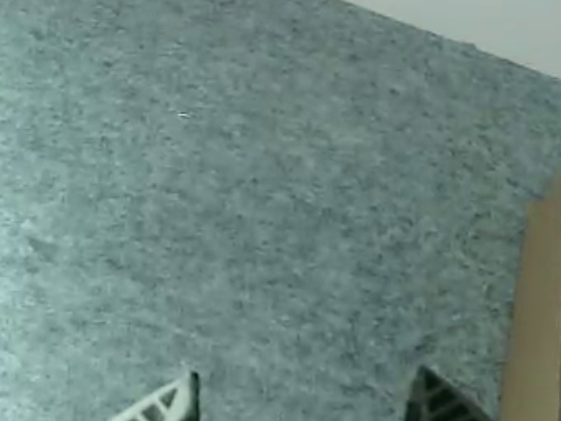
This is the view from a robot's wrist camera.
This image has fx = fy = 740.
**Is pixel (104, 240) less than 30 inches from the camera?
(A) Yes
(B) No**
(A) Yes

**Please tell me the depth of pixel (438, 213) as seen from the camera.
(A) 15.8 inches
(B) 10.9 inches
(C) 7.6 inches
(D) 22.8 inches**
(A) 15.8 inches

**Quick one: depth of pixel (311, 162)?
(A) 8.9 inches
(B) 29.1 inches
(C) 4.9 inches
(D) 16.1 inches**
(D) 16.1 inches

**Estimate the camera's range to pixel (37, 213).
(A) 13.7 inches
(B) 27.6 inches**
(A) 13.7 inches

**distance from camera to pixel (416, 241)?
(A) 10.4 inches
(B) 7.2 inches
(C) 15.2 inches**
(C) 15.2 inches

**At what distance from the camera does pixel (106, 260) appear?
(A) 13.4 inches
(B) 26.5 inches**
(A) 13.4 inches

